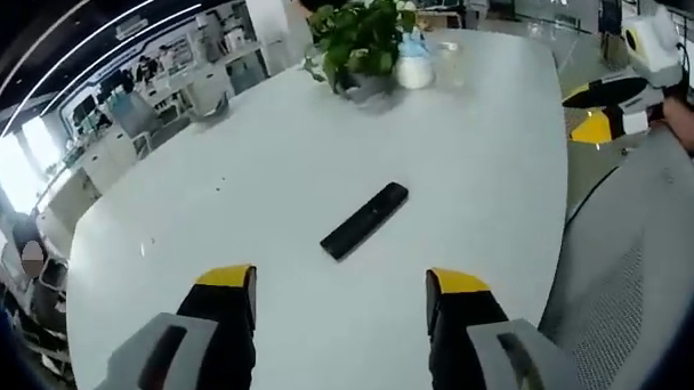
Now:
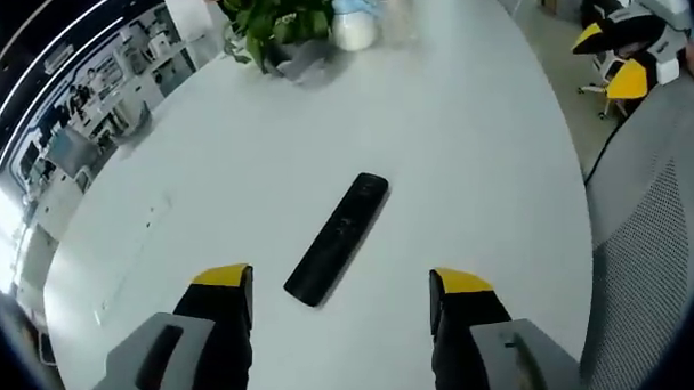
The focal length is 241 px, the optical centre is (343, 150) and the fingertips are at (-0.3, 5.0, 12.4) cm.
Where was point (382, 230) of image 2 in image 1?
[396, 223]
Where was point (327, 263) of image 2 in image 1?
[353, 234]
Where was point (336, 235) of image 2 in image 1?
[365, 218]
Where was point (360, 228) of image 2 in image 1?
[378, 219]
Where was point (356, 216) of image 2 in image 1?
[380, 210]
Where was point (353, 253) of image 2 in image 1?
[369, 234]
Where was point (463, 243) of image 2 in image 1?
[450, 244]
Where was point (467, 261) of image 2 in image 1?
[459, 262]
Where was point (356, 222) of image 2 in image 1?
[378, 214]
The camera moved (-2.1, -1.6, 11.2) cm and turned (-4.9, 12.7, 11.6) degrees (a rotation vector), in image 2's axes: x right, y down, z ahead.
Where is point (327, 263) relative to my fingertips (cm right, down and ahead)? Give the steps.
Same point in image 1: (353, 234)
Lens distortion: too large to triangulate
Depth by eye ≈ 20.2 cm
Right of the camera ≈ -1.5 cm
Down from the camera ≈ 10.4 cm
Offset = (right, down, depth) - fingertips = (-1.5, 10.4, 20.2) - (-0.3, 5.0, 12.4) = (-1.2, 5.4, 7.8) cm
If I closed now, would that point be between the fingertips? no
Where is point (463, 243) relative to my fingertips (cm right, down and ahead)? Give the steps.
Same point in image 1: (450, 244)
Lens distortion: large, but it mostly cancels out here
Without the rotation = (450, 244) rotated by (4.9, -12.7, -11.6) degrees = (402, 199)
Parallax in x = 402 - 463 = -61 px
Pixels from centre = 402 - 343 = 59 px
Depth = (focal length × move right - pixels from centre × move ahead) / parallax = (241 × (-2.1) - 59 × 11.2) / (-61) = (-506.1 - 660.8) / (-61) = -1166.9 / (-61) = 19.1 cm
Right of the camera ≈ 11.1 cm
Down from the camera ≈ 8.7 cm
Offset = (right, down, depth) - fingertips = (11.1, 8.7, 19.1) - (-0.3, 5.0, 12.4) = (11.4, 3.7, 6.7) cm
If I closed now, would that point be between the fingertips? no
